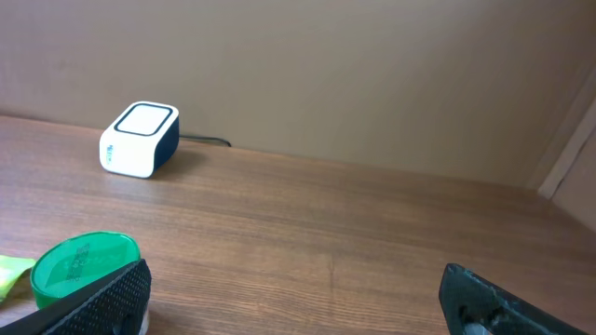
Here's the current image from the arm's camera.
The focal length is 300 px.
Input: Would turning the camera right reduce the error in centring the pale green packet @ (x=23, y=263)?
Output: no
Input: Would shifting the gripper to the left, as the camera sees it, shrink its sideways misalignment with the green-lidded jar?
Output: yes
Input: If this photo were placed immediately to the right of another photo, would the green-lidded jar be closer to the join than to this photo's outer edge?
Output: yes
